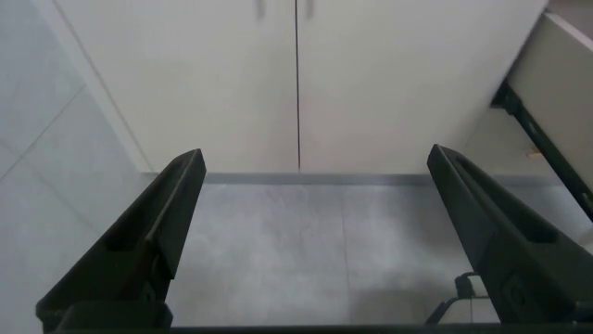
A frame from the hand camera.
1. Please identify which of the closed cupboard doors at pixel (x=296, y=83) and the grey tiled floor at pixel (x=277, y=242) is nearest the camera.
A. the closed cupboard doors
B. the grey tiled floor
A
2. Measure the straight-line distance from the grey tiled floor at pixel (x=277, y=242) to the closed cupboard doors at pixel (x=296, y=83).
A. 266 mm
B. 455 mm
B
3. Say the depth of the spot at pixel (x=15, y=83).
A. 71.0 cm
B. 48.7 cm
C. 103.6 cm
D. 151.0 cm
B
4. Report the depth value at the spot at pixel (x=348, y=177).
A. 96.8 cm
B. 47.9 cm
A
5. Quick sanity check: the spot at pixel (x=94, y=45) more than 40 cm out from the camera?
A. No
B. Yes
B
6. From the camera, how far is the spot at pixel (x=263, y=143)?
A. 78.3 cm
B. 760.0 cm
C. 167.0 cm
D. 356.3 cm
A
